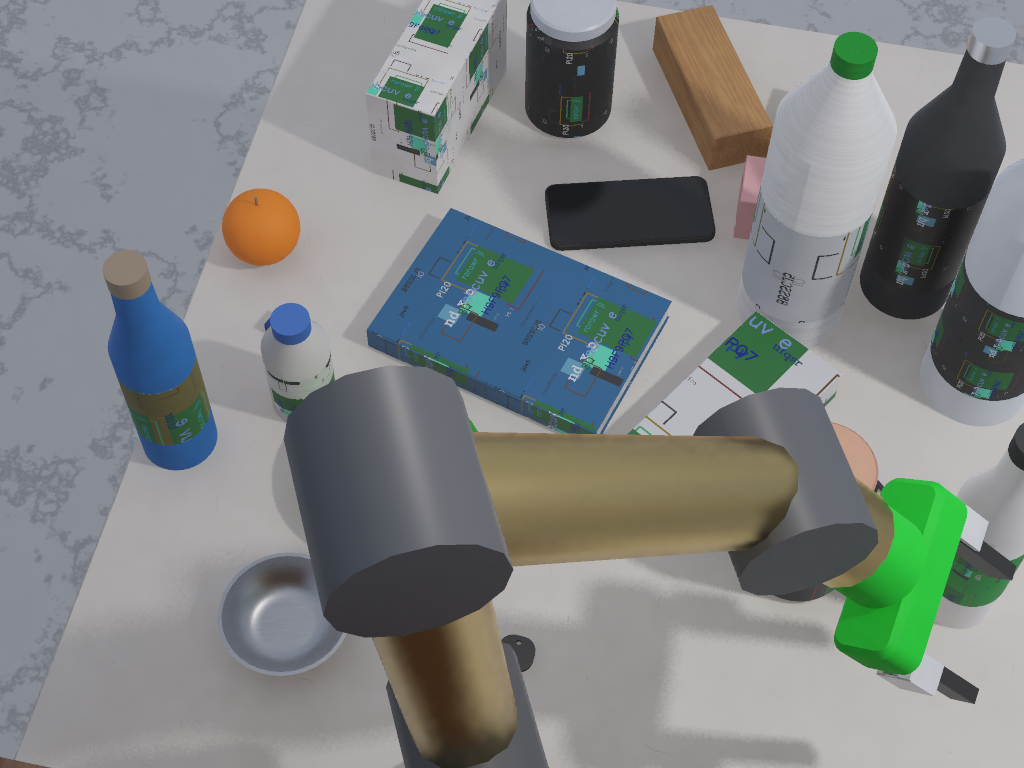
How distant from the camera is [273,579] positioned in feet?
4.078

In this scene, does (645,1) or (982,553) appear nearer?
(982,553)

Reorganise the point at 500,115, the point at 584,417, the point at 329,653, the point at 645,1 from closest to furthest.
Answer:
the point at 329,653
the point at 584,417
the point at 500,115
the point at 645,1

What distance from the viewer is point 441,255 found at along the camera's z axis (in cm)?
138.9

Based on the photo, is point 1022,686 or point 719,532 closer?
point 719,532

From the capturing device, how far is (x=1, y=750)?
2059 millimetres

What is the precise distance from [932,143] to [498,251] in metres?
0.371

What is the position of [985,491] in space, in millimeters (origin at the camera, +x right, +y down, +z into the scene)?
(319, 72, 1108)

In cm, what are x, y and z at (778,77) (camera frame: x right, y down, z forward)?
(24.8, -28.5, 153.0)

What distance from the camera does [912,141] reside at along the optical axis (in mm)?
1240

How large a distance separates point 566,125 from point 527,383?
0.900ft

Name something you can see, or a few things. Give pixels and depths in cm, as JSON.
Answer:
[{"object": "phone", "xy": [629, 213], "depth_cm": 143.3}]

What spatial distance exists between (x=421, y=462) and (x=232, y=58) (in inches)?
83.08

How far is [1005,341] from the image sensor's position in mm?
1228

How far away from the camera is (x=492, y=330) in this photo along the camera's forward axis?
1.349 m

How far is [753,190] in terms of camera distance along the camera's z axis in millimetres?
1393

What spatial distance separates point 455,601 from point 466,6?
830 millimetres

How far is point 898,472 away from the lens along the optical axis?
1308 millimetres
